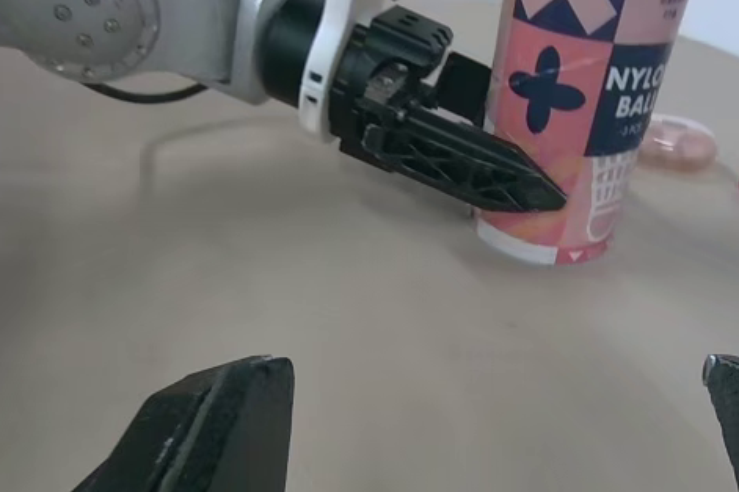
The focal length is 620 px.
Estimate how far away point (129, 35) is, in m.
0.243
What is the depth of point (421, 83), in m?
0.267
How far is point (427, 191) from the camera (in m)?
0.312
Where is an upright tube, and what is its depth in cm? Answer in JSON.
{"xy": [595, 96], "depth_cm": 22.8}
